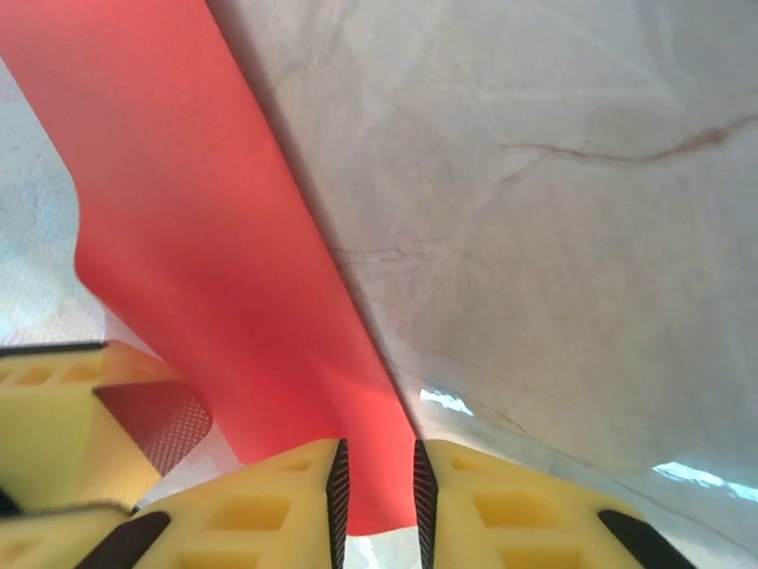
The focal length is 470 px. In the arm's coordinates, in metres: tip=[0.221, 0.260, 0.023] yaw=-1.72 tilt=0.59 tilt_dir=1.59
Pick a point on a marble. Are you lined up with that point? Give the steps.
Marble: pixel (527, 172)
Where the gripper would land: (416, 415)
Error right in the picture ~ 0.016 m
Error up in the picture ~ 0.057 m
Picture right, in the arm's axes = (cos(yaw), sin(yaw)) = (cos(-1.72), sin(-1.72)) = (-0.149, -0.989)
Picture up, in the arm's axes = (-sin(yaw), cos(yaw)) = (0.989, -0.149)
Move = error right * picture right + error up * picture up = 0.016 * (-0.149, -0.989) + 0.057 * (0.989, -0.149) = (0.054, -0.024) m
New position = tip + move = (0.221, 0.260) + (0.054, -0.024) = (0.275, 0.236) m
Length of the move = sqrt(0.054**2 + (-0.024)**2) = 0.059 m
Lined up (within 0.02 m)? 0.059 >= 0.02, so no
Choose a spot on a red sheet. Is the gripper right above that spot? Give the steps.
Red sheet: pixel (201, 248)
Where the gripper would land: (416, 415)
Error right in the picture ~ -0.057 m
Error up in the picture ~ 0.028 m
Picture right, in the arm's axes = (cos(yaw), sin(yaw)) = (cos(-1.72), sin(-1.72)) = (-0.149, -0.989)
Picture up, in the arm's axes = (-sin(yaw), cos(yaw)) = (0.989, -0.149)
Move = error right * picture right + error up * picture up = -0.057 * (-0.149, -0.989) + 0.028 * (0.989, -0.149) = (0.036, 0.052) m
New position = tip + move = (0.221, 0.260) + (0.036, 0.052) = (0.257, 0.312) m
Length of the move = sqrt(0.036**2 + 0.052**2) = 0.063 m
Lined up (within 0.02 m)? 0.063 >= 0.02, so no
